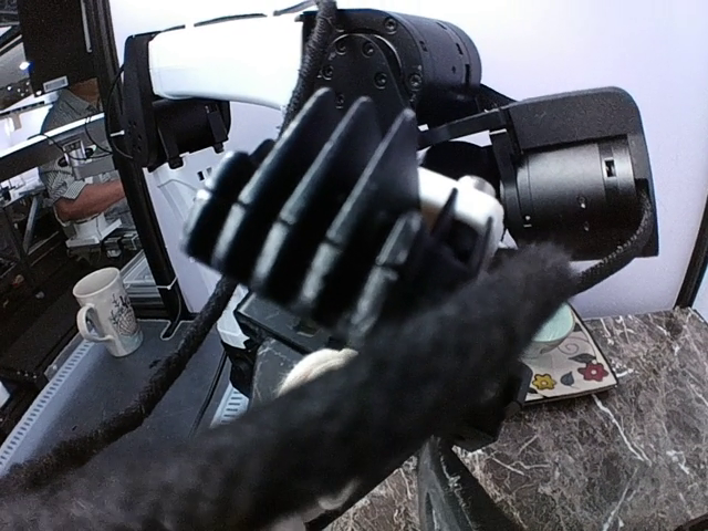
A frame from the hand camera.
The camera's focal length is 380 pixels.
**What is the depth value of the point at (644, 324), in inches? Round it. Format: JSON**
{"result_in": 20}

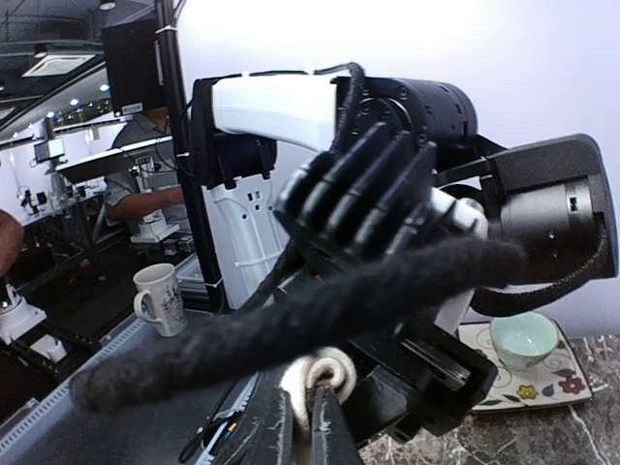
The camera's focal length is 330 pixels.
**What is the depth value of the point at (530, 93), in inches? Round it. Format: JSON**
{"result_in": 16}

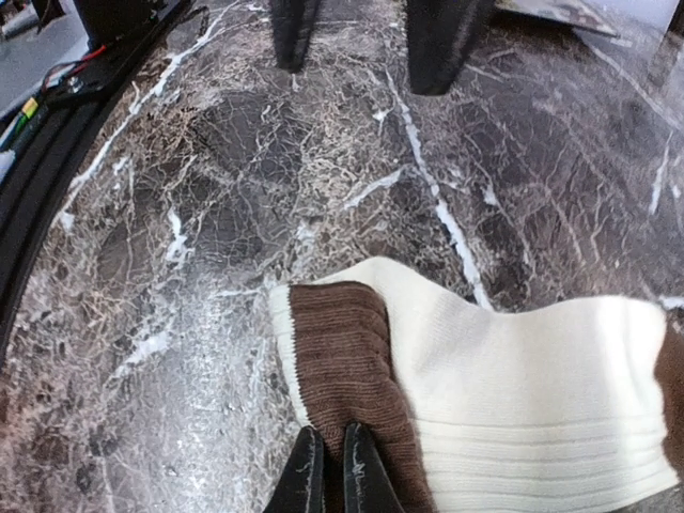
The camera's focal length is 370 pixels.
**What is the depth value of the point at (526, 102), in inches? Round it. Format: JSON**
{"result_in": 7}

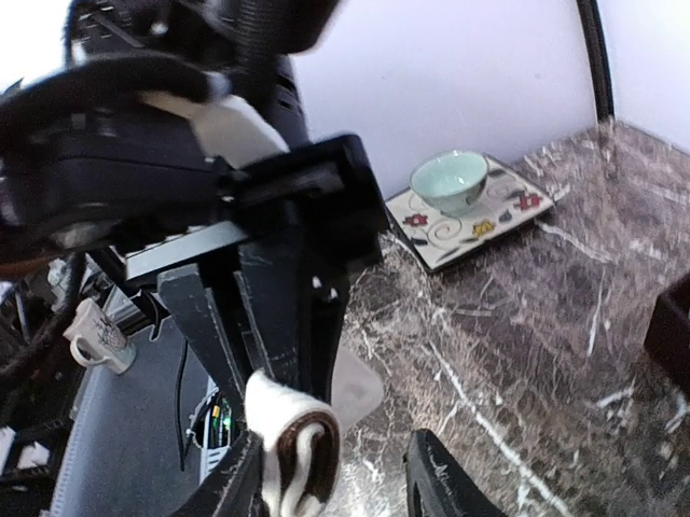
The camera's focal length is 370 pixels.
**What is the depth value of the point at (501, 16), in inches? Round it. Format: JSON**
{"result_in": 19}

